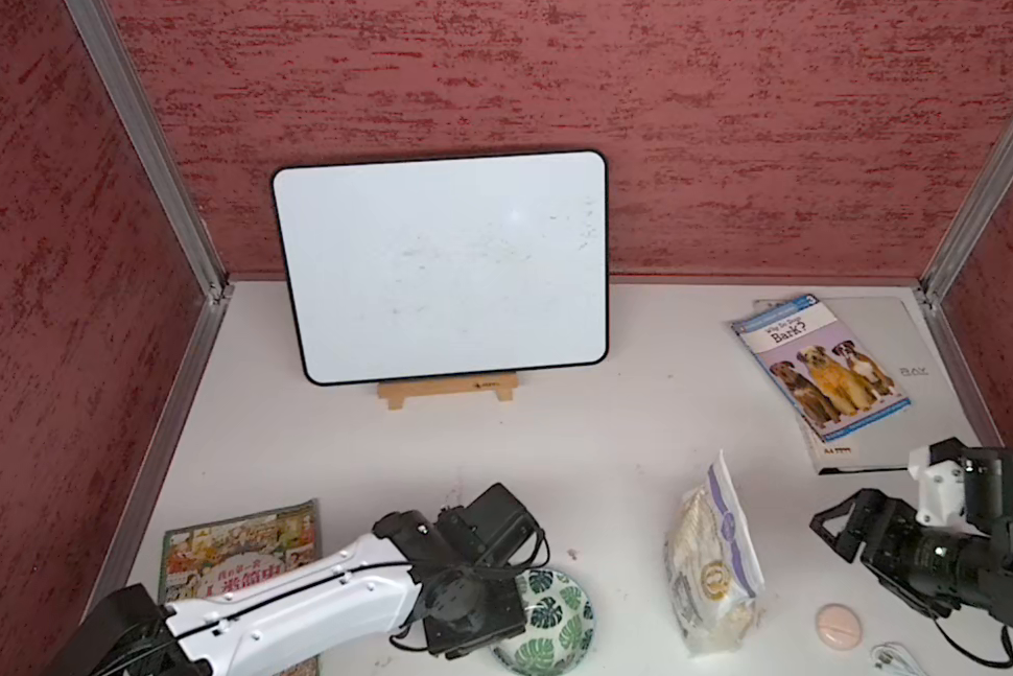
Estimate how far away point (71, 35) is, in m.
0.907
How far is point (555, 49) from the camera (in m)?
0.961
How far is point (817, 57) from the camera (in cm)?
96.8
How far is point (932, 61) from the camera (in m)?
0.980
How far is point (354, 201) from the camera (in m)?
0.932
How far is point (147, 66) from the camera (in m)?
0.986
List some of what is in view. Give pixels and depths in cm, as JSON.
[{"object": "clear oats bag", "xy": [716, 579], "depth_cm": 76.7}, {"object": "dog picture book", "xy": [840, 392], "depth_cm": 106.4}, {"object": "round pink lid", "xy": [839, 625], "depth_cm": 87.1}, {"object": "small wooden easel", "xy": [504, 386], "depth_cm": 106.9}, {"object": "white dry-erase board", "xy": [413, 269], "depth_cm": 97.5}]
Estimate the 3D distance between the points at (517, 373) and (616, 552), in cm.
28.3
